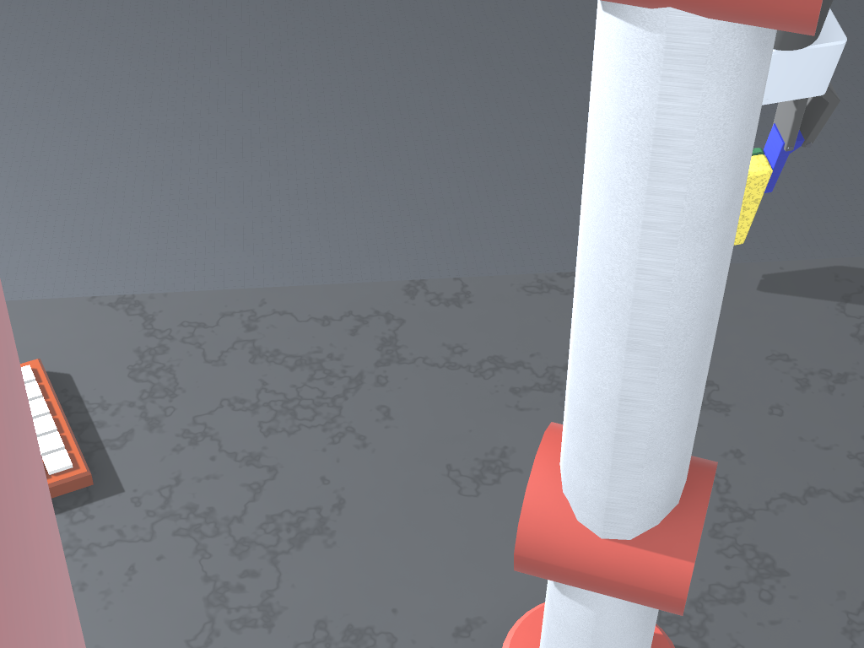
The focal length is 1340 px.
**Question:** What's the range from the camera to the surface at (582,128)?
(A) 154 centimetres
(B) 885 centimetres
(C) 494 centimetres
(D) 276 centimetres
**Answer:** D

**Question:** the depth at the surface at (705,5)?
(A) 42 centimetres
(B) 89 centimetres
**Answer:** A

**Question:** Compare the surface at (491,202) with the surface at (548,398): which one is closer to the camera?
(A) the surface at (491,202)
(B) the surface at (548,398)
**Answer:** B

**Question:** Let me check the distance from the surface at (582,128) to the surface at (752,234).
(A) 46 centimetres
(B) 21 centimetres
**Answer:** A

**Question:** What's the distance from my viewpoint to the surface at (256,627)?
(A) 23 centimetres
(B) 43 centimetres
(C) 82 centimetres
(D) 12 centimetres
**Answer:** C

**Question:** Estimate the distance from the camera to the surface at (585,80).
(A) 291 centimetres
(B) 1175 centimetres
(C) 463 centimetres
(D) 738 centimetres
**Answer:** A

**Question:** Find the distance between the surface at (752,234) and the camera.
(A) 1100 centimetres
(B) 2313 centimetres
(C) 523 centimetres
(D) 249 centimetres
**Answer:** D

